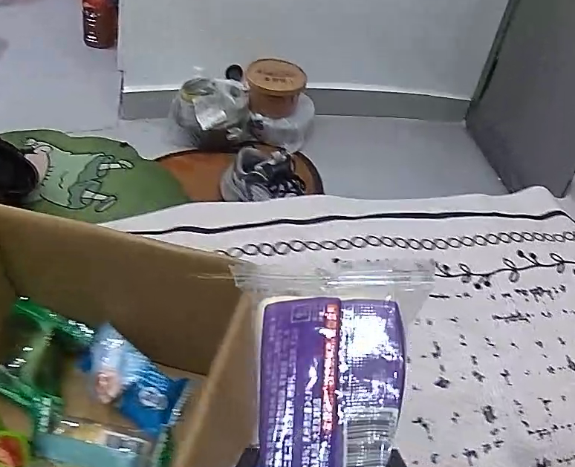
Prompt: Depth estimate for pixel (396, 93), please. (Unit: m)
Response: Around 1.42 meters

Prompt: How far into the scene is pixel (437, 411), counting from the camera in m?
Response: Around 0.30 meters

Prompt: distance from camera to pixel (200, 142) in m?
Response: Around 1.21 meters

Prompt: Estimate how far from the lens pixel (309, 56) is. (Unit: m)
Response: Around 1.33 meters

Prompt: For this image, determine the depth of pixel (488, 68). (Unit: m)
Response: Around 1.39 meters

